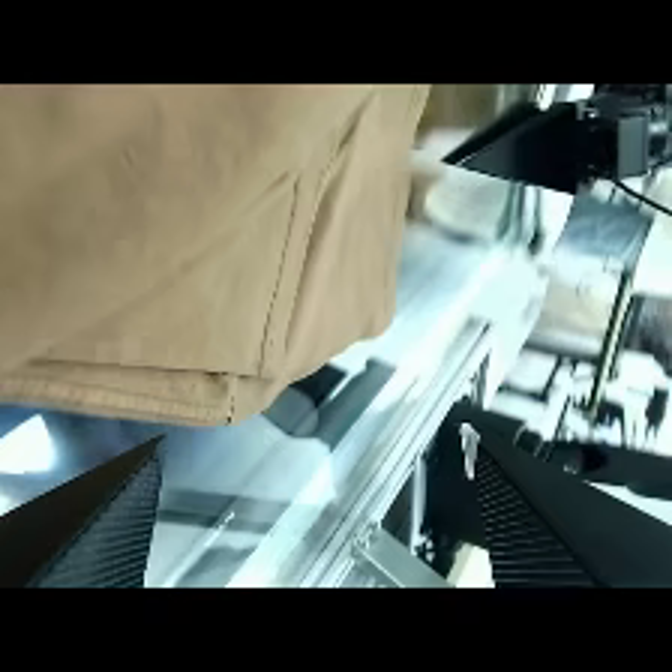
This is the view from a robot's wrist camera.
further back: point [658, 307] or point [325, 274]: Point [658, 307].
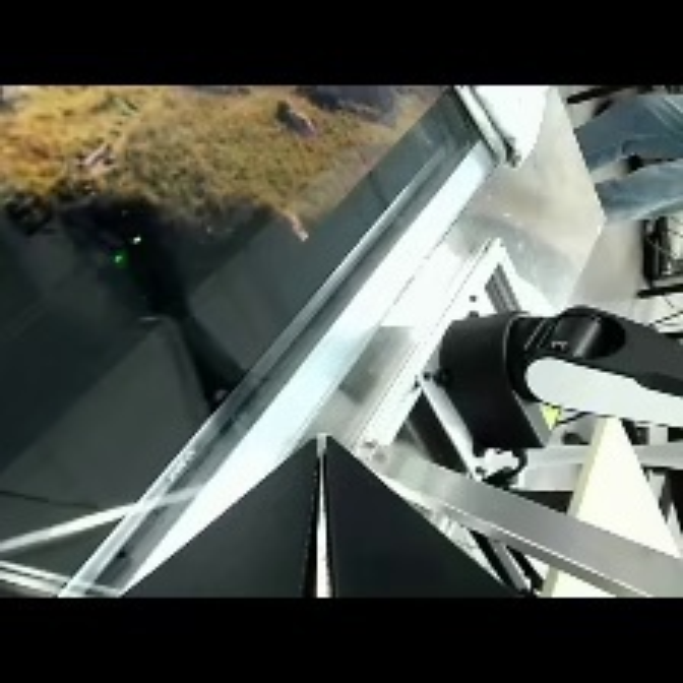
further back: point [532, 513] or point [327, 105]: Point [327, 105].
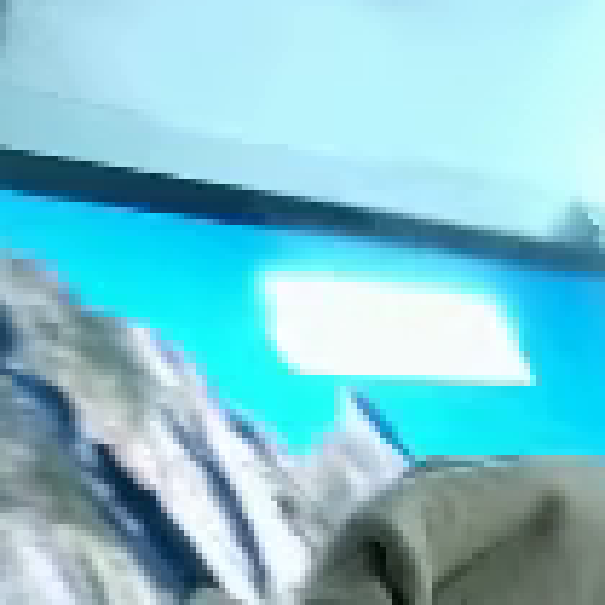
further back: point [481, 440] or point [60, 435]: Point [481, 440].
